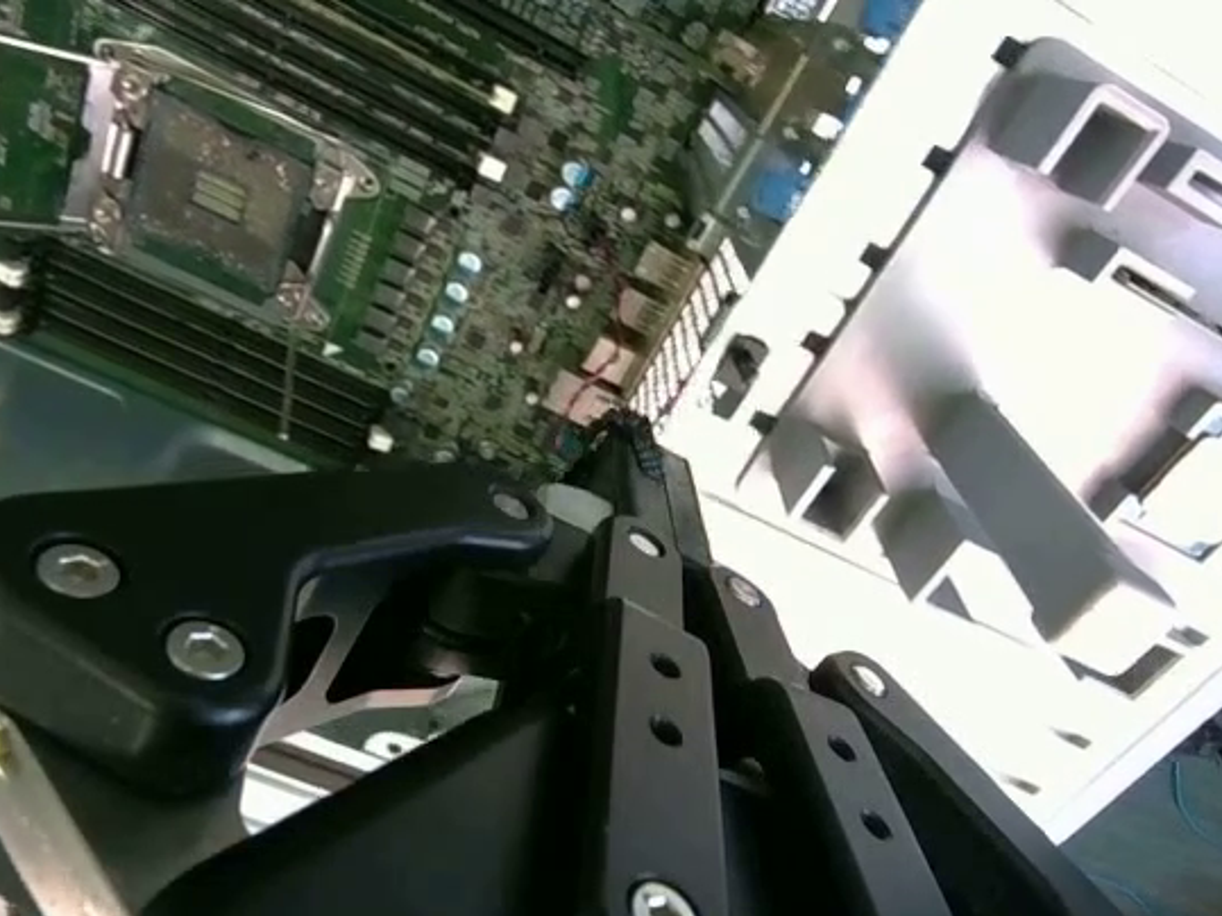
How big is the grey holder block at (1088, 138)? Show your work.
True size ≈ 4.9 cm
Edges: (1022, 96), (1141, 172)
Size in the image = √((1141 - 1022)² + (172 - 96)²) = 141 px
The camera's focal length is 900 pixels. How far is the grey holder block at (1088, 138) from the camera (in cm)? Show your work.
Distance from the camera = focal length × true size / size in the image = 900 × 4.9 / 141 = 31.3 cm
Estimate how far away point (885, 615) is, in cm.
43.9
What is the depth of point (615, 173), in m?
0.317
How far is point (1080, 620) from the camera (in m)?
0.258
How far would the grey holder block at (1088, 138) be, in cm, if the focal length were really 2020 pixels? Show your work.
Distance from the camera = focal length × true size / size in the image = 2020 × 4.9 / 141 = 70.2 cm
